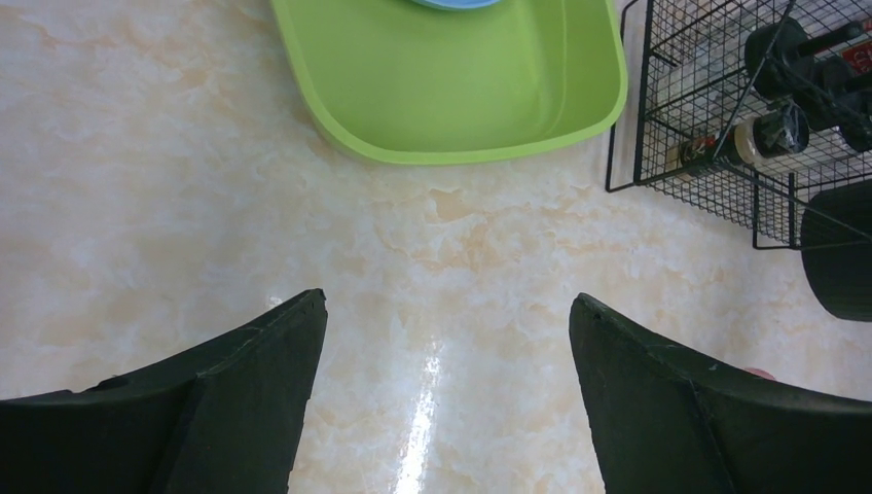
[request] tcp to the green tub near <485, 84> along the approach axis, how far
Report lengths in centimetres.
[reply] About 30 centimetres
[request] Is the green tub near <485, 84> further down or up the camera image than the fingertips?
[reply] Up
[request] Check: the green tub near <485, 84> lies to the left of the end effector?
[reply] No
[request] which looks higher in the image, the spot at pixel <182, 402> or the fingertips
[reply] The fingertips
